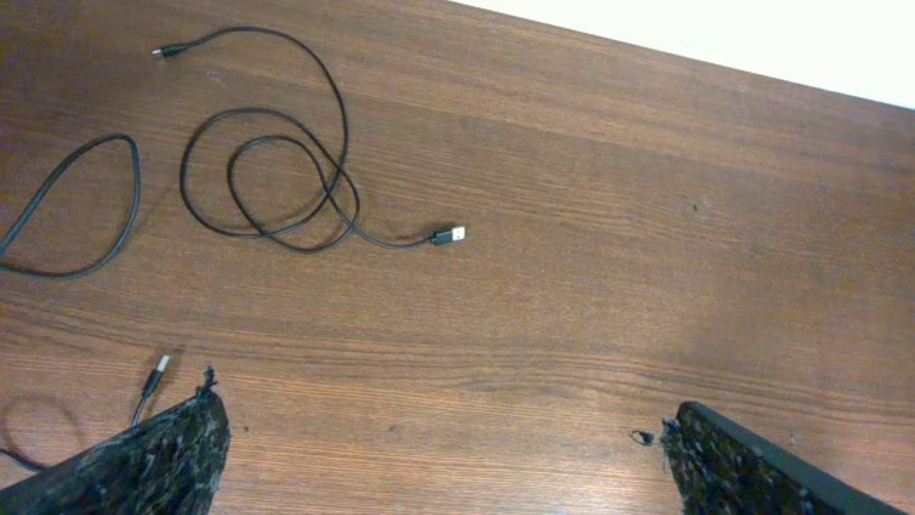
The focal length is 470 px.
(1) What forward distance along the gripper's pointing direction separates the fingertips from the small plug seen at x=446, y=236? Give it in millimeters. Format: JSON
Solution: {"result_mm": 326}
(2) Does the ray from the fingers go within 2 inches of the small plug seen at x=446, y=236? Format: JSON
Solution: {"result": false}
